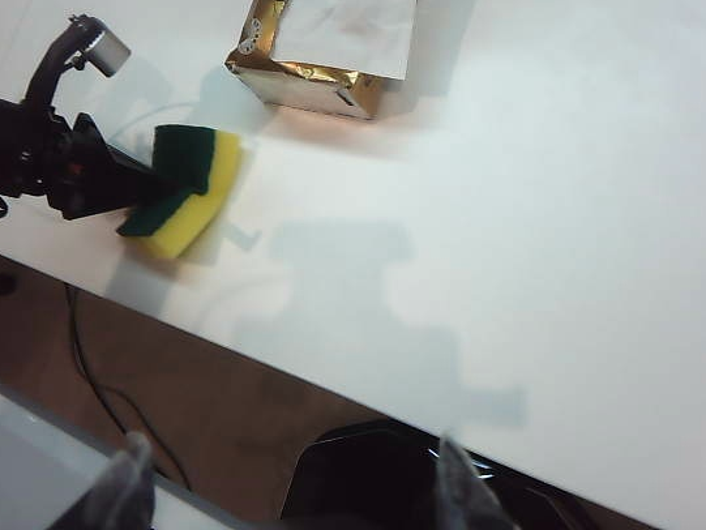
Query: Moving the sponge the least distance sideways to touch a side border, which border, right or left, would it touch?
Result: left
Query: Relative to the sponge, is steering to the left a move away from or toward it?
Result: toward
